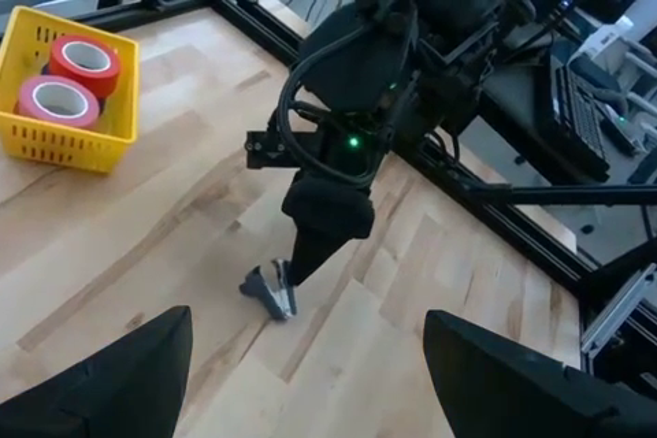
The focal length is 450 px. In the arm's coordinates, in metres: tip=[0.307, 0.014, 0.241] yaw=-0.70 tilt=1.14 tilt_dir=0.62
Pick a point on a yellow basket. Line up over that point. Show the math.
Yellow basket: pixel (56, 144)
Spot straight below the gripper: below the picture
Offset right in the picture: about -0.108 m
Offset up in the picture: about 0.249 m
Picture right, in the arm's axes = (cos(yaw), sin(yaw)) = (cos(-0.70), sin(-0.70)) = (0.765, -0.644)
Picture up, in the arm's axes = (-sin(yaw), cos(yaw)) = (0.644, 0.765)
Move = offset right * picture right + offset up * picture up = -0.108 * (0.765, -0.644) + 0.249 * (0.644, 0.765) = (0.078, 0.260) m
Goal = tip + move = (0.307, 0.014) + (0.078, 0.260) = (0.385, 0.274) m
Length of the move = sqrt(0.078^2 + 0.260^2) = 0.271 m
Lined up before the move (within 0.02 m)? 0.271 >= 0.02, so no
